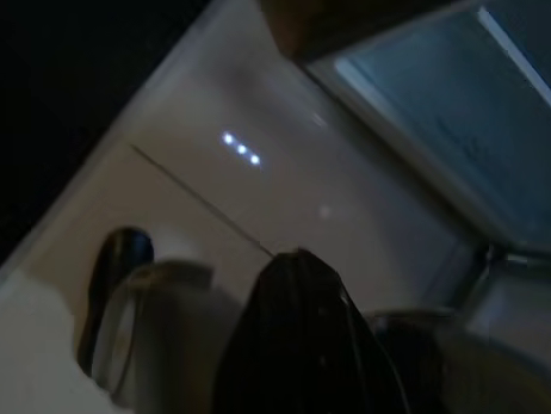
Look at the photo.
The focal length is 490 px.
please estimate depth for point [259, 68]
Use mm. ~691 millimeters
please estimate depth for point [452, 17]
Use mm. ~500 millimeters
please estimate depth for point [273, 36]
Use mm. ~701 millimeters
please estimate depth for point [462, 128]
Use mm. ~703 millimeters
